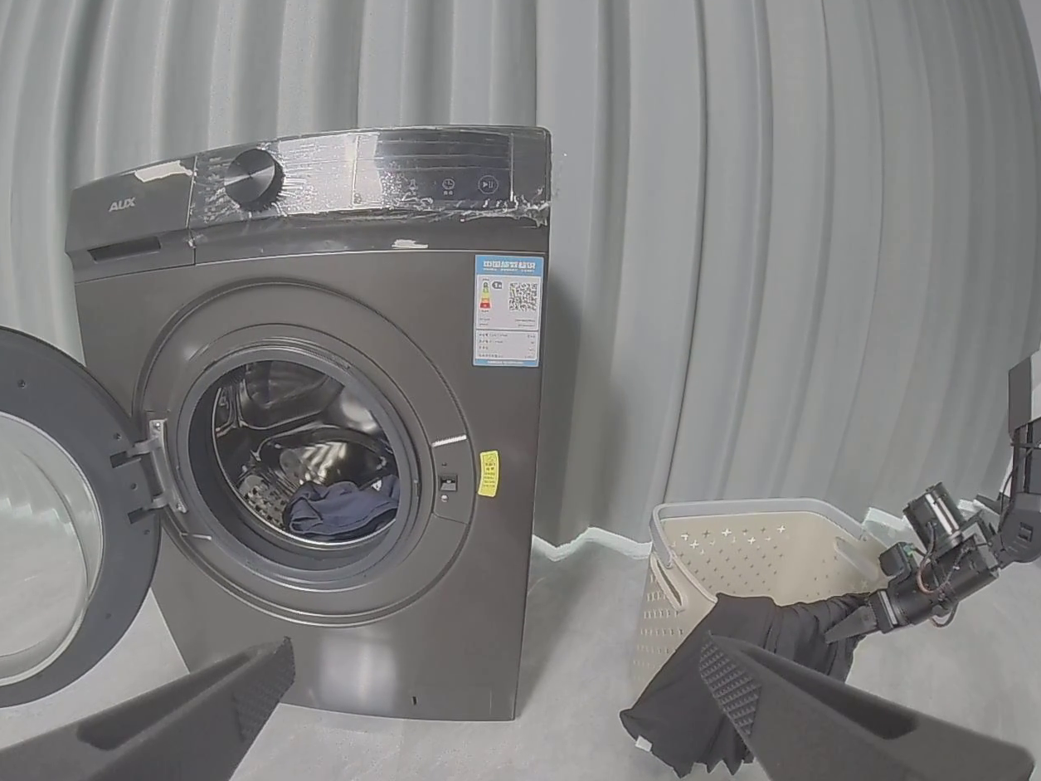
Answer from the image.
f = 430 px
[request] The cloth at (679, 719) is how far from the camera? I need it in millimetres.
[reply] 467 mm
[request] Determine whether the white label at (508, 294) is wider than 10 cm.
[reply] Nope
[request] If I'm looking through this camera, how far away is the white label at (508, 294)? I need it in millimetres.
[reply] 414 mm
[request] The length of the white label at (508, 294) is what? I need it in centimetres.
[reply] 10.9 cm
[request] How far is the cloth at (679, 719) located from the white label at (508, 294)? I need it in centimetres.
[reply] 56.3 cm
